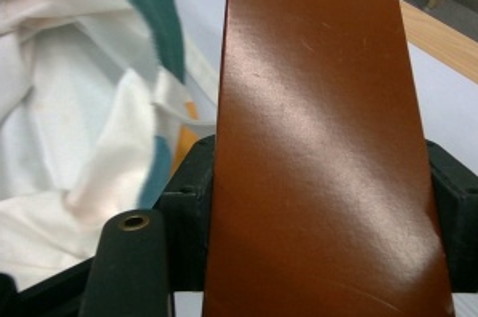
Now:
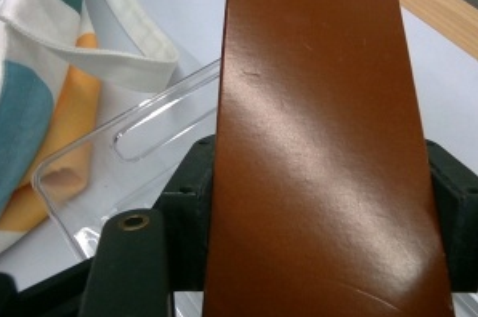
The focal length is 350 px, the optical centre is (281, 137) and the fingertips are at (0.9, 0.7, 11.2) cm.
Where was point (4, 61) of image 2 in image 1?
[154, 137]
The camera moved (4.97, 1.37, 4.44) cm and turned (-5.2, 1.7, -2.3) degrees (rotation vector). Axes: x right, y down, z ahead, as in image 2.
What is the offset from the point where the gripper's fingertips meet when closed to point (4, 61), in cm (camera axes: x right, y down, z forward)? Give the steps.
Same point in image 1: (154, 137)
Lens distortion: small
Corrected for the turn = (154, 137) rotated by (5.2, -1.7, 2.3) degrees = (142, 100)
Shift in x = 142 − 4 = 138 px
Pixels from centre = 142 − 281 = -139 px
Depth = (focal length × move right − pixels from centre × move ahead) / shift = (350 × 4.97 − (-139) × 4.44) / 138 = (1739.5 − (-617.16)) / 138 = 2356.66 / 138 = 17.1 cm
Right of the camera ≈ -13.7 cm
Down from the camera ≈ -3.8 cm
From the fingertips = (right, down, depth) − fingertips = (-13.7, -3.8, 17.1) − (0.9, 0.7, 11.2) = (-14.6, -4.5, 5.9) cm
Between the fingers? no
